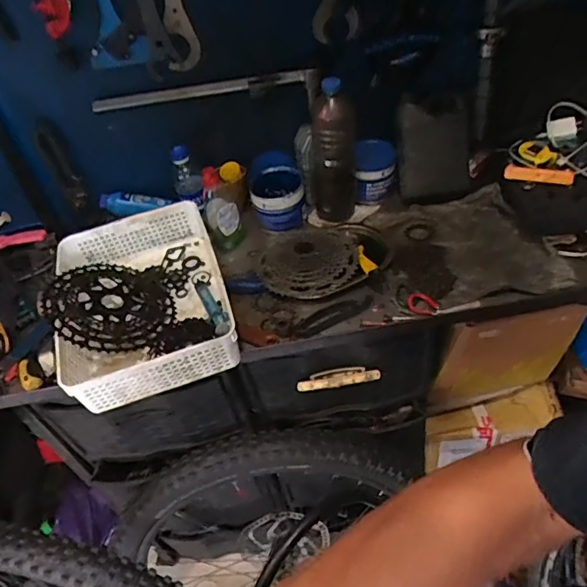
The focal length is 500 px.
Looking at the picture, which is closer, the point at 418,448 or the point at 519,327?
the point at 519,327

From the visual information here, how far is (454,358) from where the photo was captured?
3.025 ft

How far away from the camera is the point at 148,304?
810 mm

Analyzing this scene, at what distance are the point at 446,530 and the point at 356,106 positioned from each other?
0.812 metres

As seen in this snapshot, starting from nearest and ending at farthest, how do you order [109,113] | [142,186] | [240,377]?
[240,377] → [109,113] → [142,186]

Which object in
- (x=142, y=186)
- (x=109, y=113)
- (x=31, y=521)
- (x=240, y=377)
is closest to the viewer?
(x=240, y=377)

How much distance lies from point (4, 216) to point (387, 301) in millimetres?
779

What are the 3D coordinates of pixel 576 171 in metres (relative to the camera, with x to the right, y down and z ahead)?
(0.492, -0.212, 0.870)

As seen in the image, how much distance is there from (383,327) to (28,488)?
42.21 inches

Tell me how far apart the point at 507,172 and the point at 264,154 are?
0.453m

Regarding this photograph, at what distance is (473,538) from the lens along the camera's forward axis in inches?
12.82

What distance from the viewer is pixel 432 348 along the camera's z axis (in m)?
0.863

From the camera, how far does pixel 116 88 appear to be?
2.874 feet

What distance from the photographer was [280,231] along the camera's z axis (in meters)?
0.965

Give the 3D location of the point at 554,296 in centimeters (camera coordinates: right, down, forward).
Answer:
(41.0, 0.5, 78.6)

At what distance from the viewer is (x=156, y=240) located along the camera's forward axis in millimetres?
923

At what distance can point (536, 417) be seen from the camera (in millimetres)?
1086

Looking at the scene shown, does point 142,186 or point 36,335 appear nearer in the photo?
point 36,335

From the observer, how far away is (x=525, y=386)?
3.489ft

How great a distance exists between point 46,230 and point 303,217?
1.752 feet

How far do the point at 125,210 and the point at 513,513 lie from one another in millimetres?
885

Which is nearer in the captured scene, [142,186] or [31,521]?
[142,186]

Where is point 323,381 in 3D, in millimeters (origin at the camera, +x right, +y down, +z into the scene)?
(51, 150, 848)
